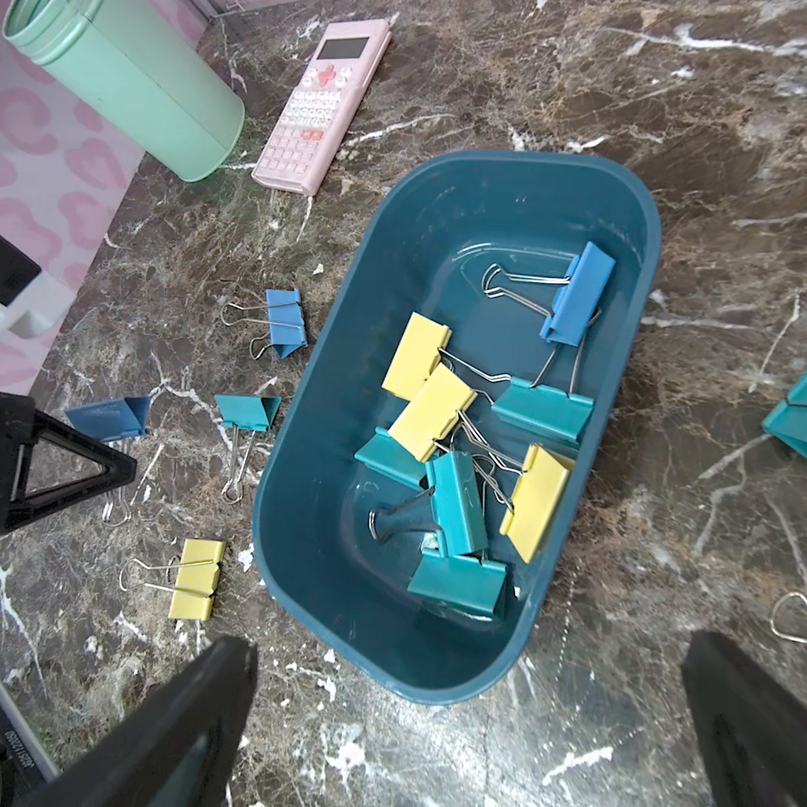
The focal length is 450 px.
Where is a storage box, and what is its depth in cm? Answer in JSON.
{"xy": [324, 559], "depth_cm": 26.9}
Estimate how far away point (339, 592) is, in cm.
24.7
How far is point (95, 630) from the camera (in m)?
0.373
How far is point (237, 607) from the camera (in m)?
0.319
